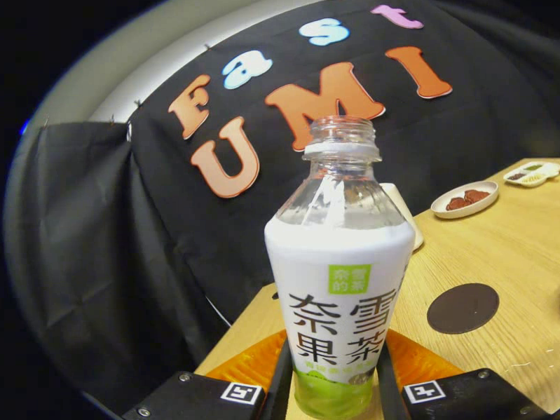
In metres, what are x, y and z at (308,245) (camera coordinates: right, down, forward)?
(0.009, 0.013, 0.073)

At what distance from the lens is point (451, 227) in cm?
41.1

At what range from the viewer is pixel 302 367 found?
0.309ft

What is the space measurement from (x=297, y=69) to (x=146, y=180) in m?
0.874

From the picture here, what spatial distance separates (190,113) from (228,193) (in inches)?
19.20

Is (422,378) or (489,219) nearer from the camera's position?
(422,378)

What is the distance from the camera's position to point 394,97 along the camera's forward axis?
0.637 meters

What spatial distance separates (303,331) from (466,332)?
243mm

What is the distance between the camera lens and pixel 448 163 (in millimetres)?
614

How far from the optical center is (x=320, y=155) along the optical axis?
0.087 meters

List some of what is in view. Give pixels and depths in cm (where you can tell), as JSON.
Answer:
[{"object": "bottle", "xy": [340, 281], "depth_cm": 7.1}, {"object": "wooden table", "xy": [511, 252], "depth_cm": 21.4}, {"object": "divided white dish", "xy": [533, 173]}, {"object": "round dark brown coaster", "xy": [463, 308], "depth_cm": 19.8}]

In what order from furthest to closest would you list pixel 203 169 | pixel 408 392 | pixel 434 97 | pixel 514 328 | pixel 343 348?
pixel 203 169, pixel 434 97, pixel 514 328, pixel 343 348, pixel 408 392

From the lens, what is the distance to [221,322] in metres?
0.867

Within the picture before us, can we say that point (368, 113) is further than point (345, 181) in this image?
Yes

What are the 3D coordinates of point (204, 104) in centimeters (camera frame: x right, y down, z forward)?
(-36.3, -53.4, 87.8)

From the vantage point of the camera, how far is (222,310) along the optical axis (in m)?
0.926

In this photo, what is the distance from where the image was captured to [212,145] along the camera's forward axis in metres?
0.877

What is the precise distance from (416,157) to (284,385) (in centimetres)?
78.2
